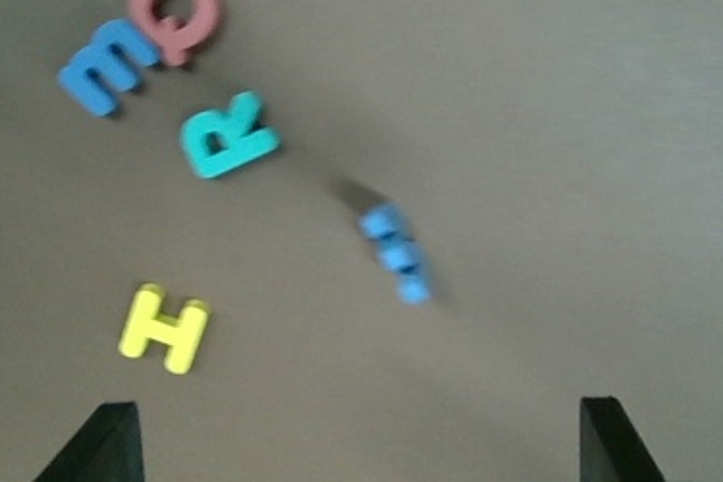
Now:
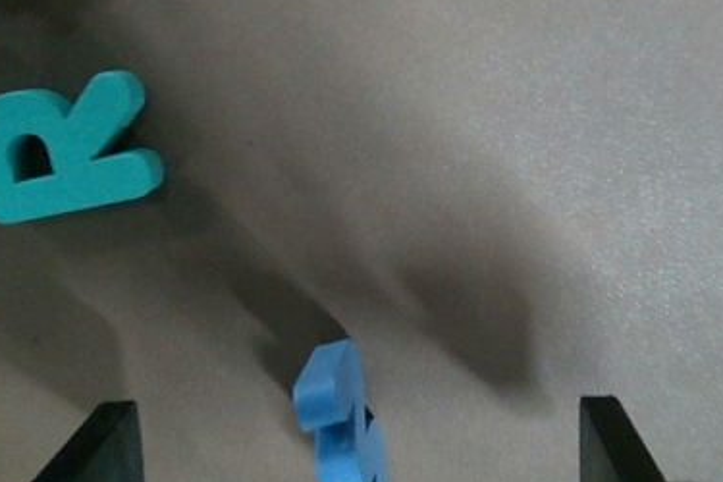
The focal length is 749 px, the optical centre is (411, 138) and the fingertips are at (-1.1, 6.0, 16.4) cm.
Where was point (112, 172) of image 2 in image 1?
[254, 142]
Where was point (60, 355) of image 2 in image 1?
[247, 241]
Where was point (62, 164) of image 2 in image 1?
[229, 143]
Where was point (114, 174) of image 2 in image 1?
[255, 142]
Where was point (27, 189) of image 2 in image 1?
[215, 159]
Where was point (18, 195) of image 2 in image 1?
[211, 163]
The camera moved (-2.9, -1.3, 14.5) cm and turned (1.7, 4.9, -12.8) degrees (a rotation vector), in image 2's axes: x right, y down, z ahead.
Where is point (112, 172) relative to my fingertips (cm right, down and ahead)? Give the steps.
In image 1: (254, 142)
Lens distortion: small
Without the rotation = (254, 142) rotated by (-1.7, -4.9, 12.8) degrees = (187, 122)
Disparity in x = 187 - 112 = 75 px
Pixels from centre = 187 - 411 = -224 px
Depth = (focal length * move right - pixels from centre * move ahead) / disparity = (749 * (-2.9) - (-224) * 14.5) / 75 = (-2172.1 - (-3248)) / 75 = 1075.9 / 75 = 14.3 cm
Right of the camera = (x - centre x) * depth / focal length = (112 - 411) * 14.3 / 749 = -5.7 cm
Down from the camera = (y - centre y) * depth / focal length = (172 - 138) * 14.3 / 749 = 0.6 cm
Offset = (right, down, depth) - fingertips = (-5.7, 0.6, 14.3) - (-1.1, 6.0, 16.4) = (-4.6, -5.4, -2.1) cm
Between the fingers? no
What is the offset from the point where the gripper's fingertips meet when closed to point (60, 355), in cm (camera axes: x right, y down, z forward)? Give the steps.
In image 1: (247, 241)
Lens distortion: small
Without the rotation = (247, 241) rotated by (-1.7, -4.9, 12.8) degrees = (156, 219)
Disparity in y = 219 - 355 = -136 px
Pixels from centre = 219 - 138 = 81 px
Depth = (focal length * move down - pixels from centre * move ahead) / disparity = (749 * (-1.3) - 81 * 14.5) / (-136) = (-973.7 - 1174.5) / (-136) = -2148.2 / (-136) = 15.8 cm
Right of the camera = (x - centre x) * depth / focal length = (60 - 411) * 15.8 / 749 = -7.4 cm
Down from the camera = (y - centre y) * depth / focal length = (355 - 138) * 15.8 / 749 = 4.6 cm
Offset = (right, down, depth) - fingertips = (-7.4, 4.6, 15.8) - (-1.1, 6.0, 16.4) = (-6.3, -1.4, -0.6) cm
Between the fingers? no
